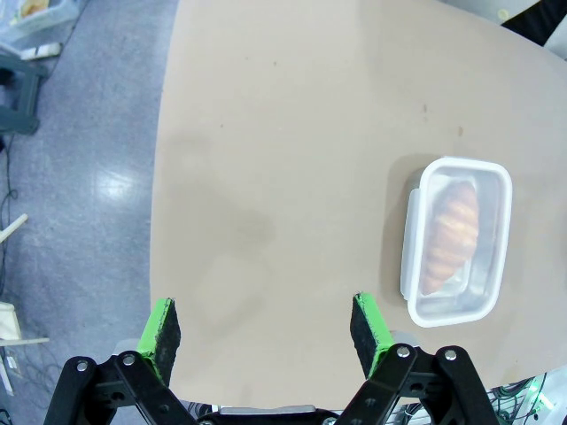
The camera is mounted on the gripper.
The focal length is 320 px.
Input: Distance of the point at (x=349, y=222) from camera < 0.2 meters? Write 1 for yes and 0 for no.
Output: 0
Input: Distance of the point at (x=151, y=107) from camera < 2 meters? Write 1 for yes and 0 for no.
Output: 1
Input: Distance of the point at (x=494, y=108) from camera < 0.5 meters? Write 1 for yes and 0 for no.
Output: 1
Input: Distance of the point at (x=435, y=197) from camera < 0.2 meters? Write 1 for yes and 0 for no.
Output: 0
